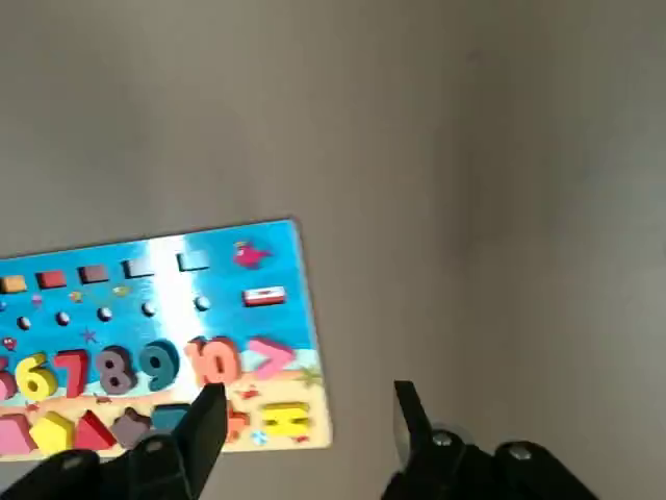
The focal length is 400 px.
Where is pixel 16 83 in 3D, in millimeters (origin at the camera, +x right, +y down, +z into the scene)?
(-233, -123, 293)

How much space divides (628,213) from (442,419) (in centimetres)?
18.7

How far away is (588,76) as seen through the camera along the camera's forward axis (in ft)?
0.790

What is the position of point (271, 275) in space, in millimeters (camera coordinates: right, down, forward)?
(-46, 17, 290)

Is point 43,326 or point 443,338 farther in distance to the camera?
point 43,326

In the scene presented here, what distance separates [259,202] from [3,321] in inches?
9.61

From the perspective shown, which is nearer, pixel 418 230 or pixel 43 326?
pixel 418 230

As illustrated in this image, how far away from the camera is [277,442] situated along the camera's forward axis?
31.7 centimetres

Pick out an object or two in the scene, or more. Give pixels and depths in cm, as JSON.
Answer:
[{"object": "board", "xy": [273, 245], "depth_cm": 28.6}]

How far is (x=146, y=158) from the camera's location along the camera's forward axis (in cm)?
29.0

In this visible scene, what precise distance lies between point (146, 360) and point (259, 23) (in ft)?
0.846

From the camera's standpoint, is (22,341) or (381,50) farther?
(22,341)

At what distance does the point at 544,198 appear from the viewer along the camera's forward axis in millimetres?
258

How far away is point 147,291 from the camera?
1.006ft

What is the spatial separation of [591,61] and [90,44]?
329mm

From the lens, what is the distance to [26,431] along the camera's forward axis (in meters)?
0.350

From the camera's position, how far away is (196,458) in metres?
0.115

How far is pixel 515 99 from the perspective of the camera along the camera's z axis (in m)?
0.249
